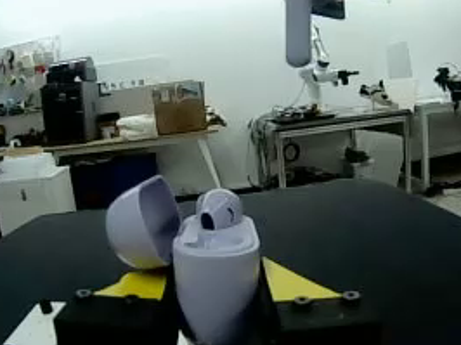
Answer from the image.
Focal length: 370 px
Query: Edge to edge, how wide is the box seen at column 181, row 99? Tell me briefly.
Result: Around 0.33 m, I'd say.
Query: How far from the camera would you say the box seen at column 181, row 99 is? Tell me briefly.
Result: Around 2.44 m.
